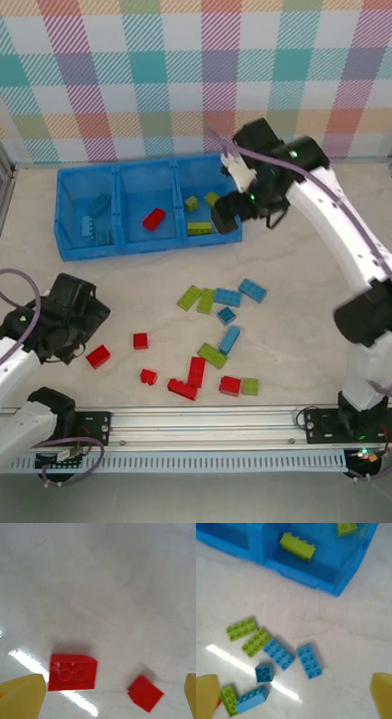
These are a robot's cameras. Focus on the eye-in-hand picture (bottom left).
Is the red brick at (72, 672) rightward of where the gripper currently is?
No.
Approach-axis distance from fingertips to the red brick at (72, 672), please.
5.4 centimetres.
